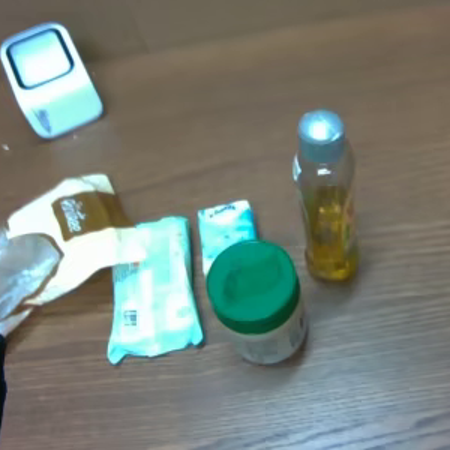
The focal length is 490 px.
Sweeping upward from the bottom border of the picture, would the green lid be reached before the silver cap located at column 320, row 125?
Answer: yes
If rows were numbered upward starting from the bottom edge, which of the silver cap located at column 320, row 125 or the green lid would be in a lower-numbered row?
Answer: the green lid
Which way, leftward or rightward in the camera's view, must the silver cap located at column 320, row 125 be slid to knock into the green lid?
Answer: leftward
To photograph it on a seamless paper sweep, which of the silver cap located at column 320, row 125 or the green lid would need the shorter sheet?
Answer: the silver cap
Should a claim that the silver cap located at column 320, row 125 takes up less space than the green lid be corrected?
Answer: no
Should a gripper that must stay clear of the green lid avoid moving right from the silver cap located at column 320, row 125, as seen by the camera?
Answer: no
